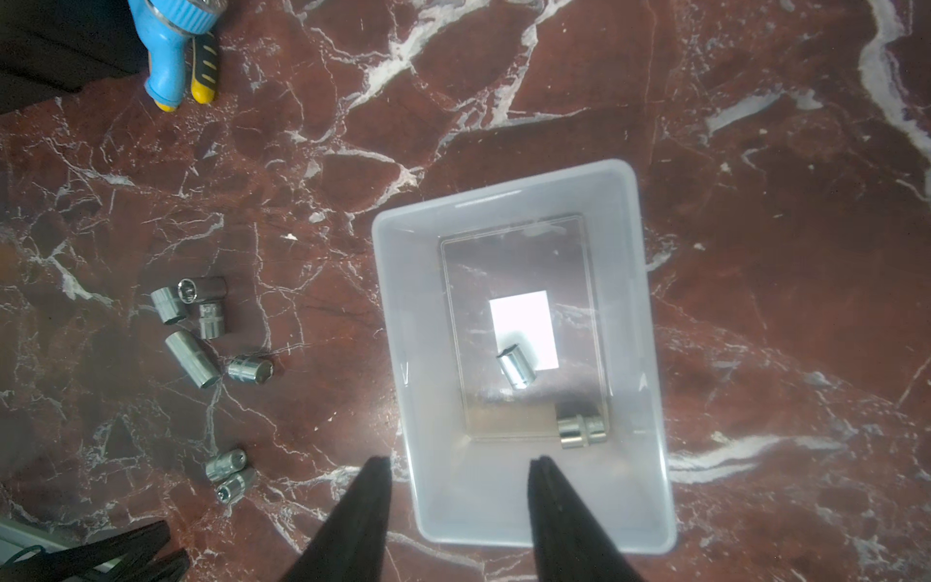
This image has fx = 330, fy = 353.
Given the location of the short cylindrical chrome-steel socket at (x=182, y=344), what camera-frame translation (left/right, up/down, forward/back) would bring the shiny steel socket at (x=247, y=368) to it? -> left: 6.4 centimetres, then up: 1.4 centimetres, then forward: 1.9 centimetres
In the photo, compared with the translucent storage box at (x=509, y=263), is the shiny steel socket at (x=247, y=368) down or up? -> down
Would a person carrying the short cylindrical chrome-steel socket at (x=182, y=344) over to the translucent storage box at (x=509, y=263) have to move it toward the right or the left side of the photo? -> right
